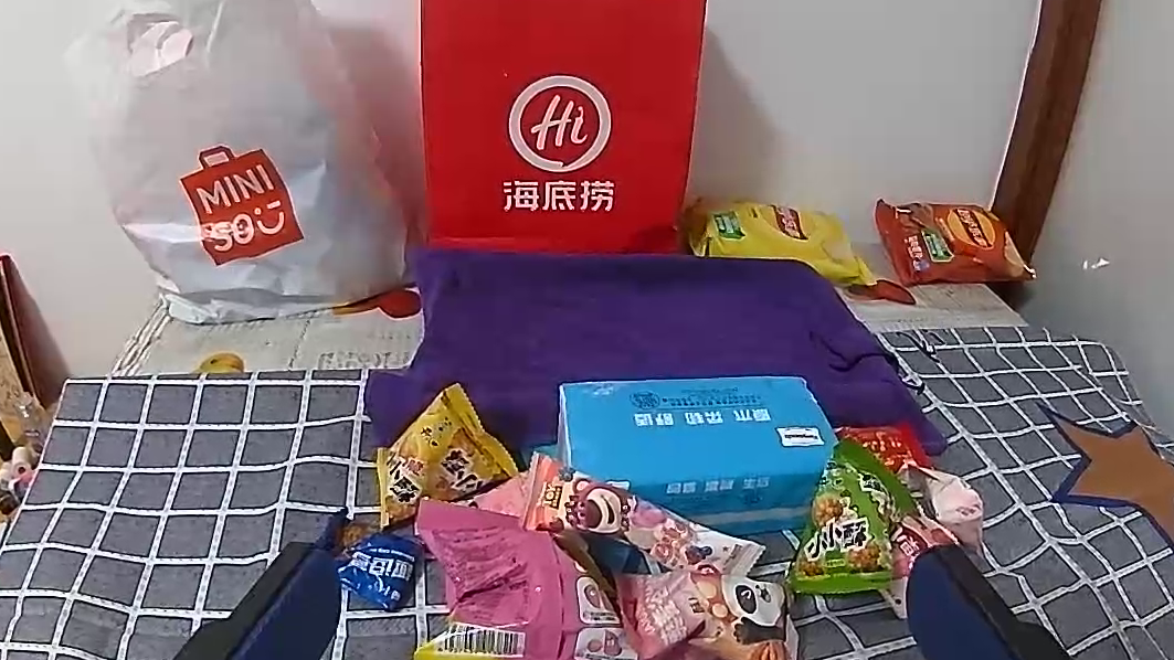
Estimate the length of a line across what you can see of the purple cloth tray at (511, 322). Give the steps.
Actual size ≈ 34.4 cm
Edges: (421, 347), (891, 359)
Apparent size = √((891 - 421)² + (359 - 347)²) = 470 px
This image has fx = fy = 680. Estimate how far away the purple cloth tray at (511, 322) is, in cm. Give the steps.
Distance = focal length × actual size / apparent size = 680 × 34.4 / 470 = 49.8 cm
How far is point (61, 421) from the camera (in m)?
0.376
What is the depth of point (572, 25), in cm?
49.2
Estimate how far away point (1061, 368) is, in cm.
56.3
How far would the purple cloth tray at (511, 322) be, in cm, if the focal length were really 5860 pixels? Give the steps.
Distance = focal length × actual size / apparent size = 5860 × 34.4 / 470 = 428.9 cm
